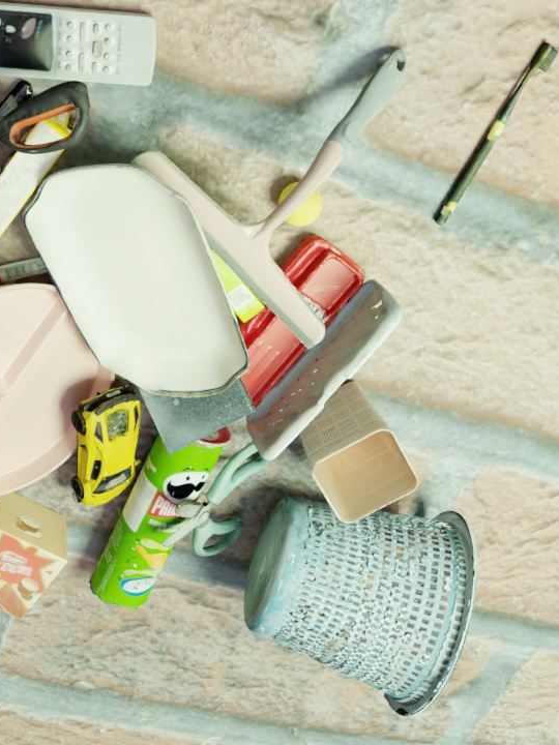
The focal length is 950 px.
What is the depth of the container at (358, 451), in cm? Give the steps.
Edge pixels: (336, 390), (396, 501)
True size across the line of sight: about 13.1 cm
Size in pixels = sqrt((396 - 336)^2 + (501 - 390)^2) = 126 px
Depth = focal length * true size / size in pixels = 950 * 13.1 / 126 = 98.8 cm
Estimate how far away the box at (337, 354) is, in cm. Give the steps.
Edge pixels: (387, 290), (252, 443)
True size across the line of sight: about 19.8 cm
Size in pixels = sqrt((387 - 252)^2 + (443 - 290)^2) = 204 px
Depth = focal length * true size / size in pixels = 950 * 19.8 / 204 = 92.2 cm
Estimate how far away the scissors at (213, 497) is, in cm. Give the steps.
Edge pixels: (250, 443), (204, 556)
True size across the line of sight: about 13.1 cm
Size in pixels = sqrt((250 - 204)^2 + (556 - 443)^2) = 122 px
Depth = focal length * true size / size in pixels = 950 * 13.1 / 122 = 102.0 cm
